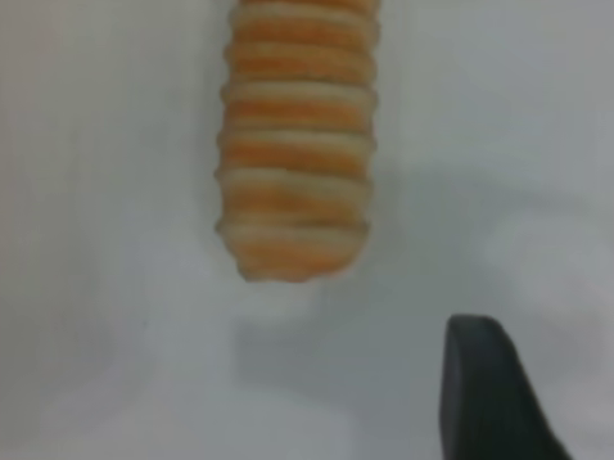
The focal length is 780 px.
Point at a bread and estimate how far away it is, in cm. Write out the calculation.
Position in the image: (296, 143)
Edges: (223, 97), (374, 106)
Size in pixels = √((374 - 223)² + (106 - 97)²) = 151 px
Physical size ≈ 6.1 cm
Depth = focal length × physical size / size in pixels = 780 × 6.1 / 151 = 31.5 cm
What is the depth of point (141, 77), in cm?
34.2
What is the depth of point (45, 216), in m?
0.34
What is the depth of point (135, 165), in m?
0.34
